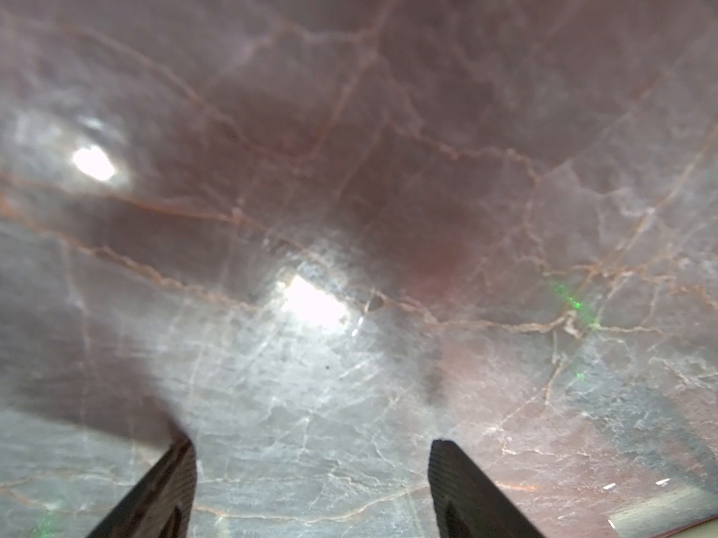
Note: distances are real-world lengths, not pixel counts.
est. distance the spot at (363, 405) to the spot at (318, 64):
0.083 m
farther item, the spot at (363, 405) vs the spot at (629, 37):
The spot at (363, 405)
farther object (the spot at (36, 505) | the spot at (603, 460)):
The spot at (603, 460)
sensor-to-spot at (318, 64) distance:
0.045 m
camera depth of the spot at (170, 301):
0.059 m
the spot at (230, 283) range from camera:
0.061 m
